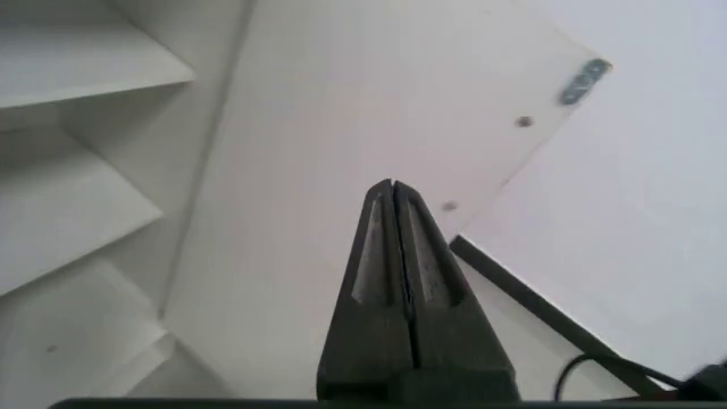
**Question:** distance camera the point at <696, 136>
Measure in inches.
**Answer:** 17.3

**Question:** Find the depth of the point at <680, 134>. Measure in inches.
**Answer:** 17.3

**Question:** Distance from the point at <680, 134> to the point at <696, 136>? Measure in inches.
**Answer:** 0.8

